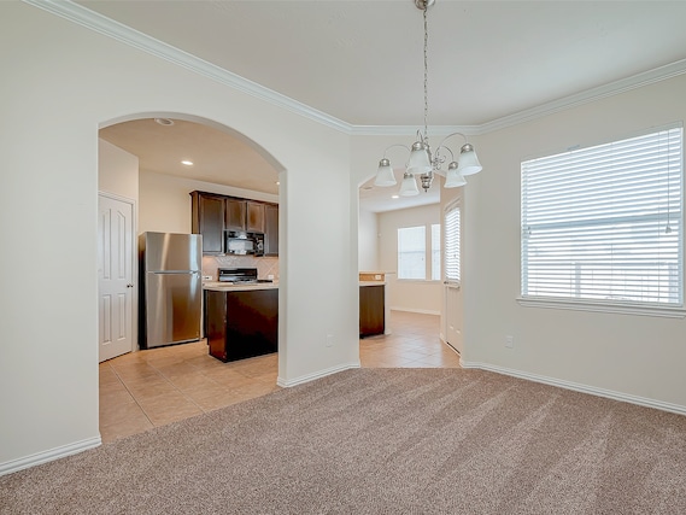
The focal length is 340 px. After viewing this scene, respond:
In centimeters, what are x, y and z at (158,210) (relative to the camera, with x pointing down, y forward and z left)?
(-77, 559, 300)

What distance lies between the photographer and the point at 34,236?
203 cm

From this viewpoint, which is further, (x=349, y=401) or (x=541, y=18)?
(x=349, y=401)

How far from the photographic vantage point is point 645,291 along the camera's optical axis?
2.85 m

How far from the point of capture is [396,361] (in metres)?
4.19

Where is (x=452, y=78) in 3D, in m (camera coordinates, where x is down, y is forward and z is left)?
(-1.52, 2.90, -0.94)

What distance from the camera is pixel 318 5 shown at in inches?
82.7

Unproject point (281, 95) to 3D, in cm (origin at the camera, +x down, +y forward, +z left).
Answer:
(-153, 323, 58)

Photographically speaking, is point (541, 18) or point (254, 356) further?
point (254, 356)

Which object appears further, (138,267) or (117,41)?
(138,267)

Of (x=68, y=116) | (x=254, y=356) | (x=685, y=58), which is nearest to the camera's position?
(x=68, y=116)

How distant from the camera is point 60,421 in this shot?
6.95 ft

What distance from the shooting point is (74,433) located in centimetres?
216

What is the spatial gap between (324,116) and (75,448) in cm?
341

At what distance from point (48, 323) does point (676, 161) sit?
15.3ft

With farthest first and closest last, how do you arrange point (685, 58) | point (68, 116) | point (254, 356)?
point (254, 356) > point (685, 58) > point (68, 116)

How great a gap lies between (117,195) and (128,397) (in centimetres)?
271

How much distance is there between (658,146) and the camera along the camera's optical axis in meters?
2.79

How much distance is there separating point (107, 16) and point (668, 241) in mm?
4434

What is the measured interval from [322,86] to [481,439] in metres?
3.07

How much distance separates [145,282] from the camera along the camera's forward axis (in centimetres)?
494

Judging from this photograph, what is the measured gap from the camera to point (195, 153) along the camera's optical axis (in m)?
4.67

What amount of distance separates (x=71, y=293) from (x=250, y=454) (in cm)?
150
